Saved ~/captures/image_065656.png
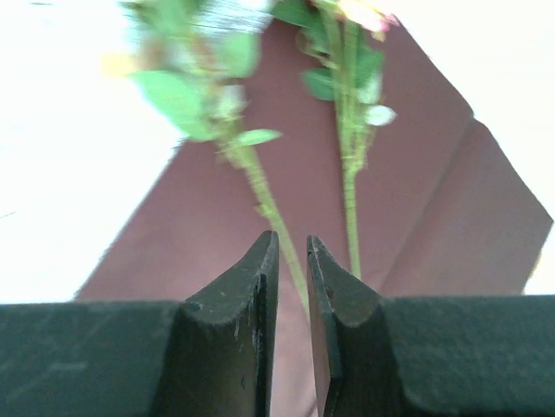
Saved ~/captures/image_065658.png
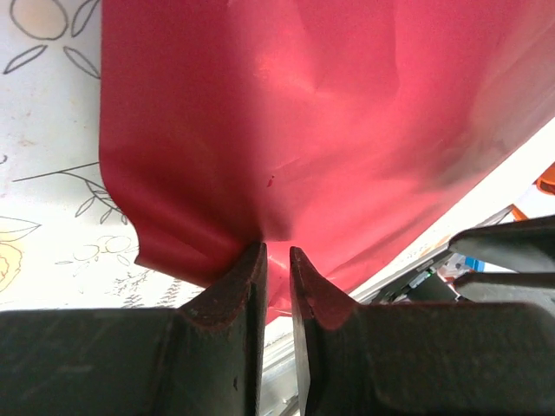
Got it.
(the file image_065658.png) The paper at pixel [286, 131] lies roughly 2.2 inches from the fingertips.
